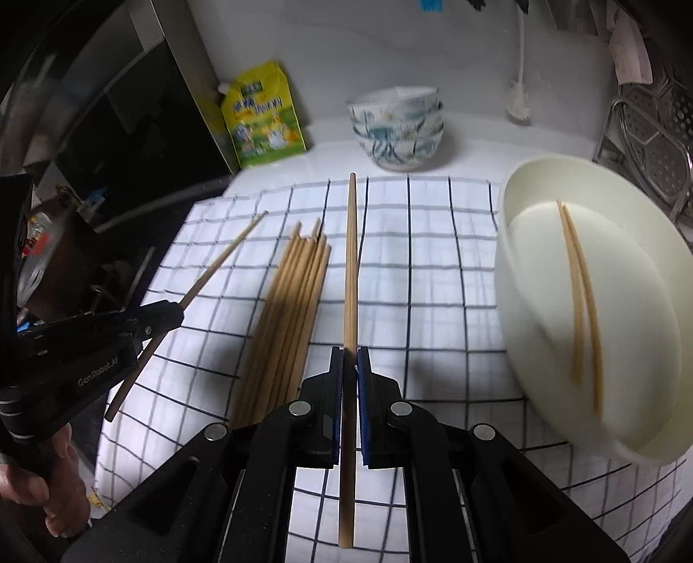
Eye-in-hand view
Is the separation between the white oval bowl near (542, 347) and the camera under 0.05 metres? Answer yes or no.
no
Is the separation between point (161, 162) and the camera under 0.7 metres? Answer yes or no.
yes
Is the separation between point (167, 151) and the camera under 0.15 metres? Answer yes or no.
no
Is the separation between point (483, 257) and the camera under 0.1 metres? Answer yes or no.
no
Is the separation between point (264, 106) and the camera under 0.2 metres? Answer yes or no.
no
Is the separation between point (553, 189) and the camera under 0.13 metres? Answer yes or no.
no
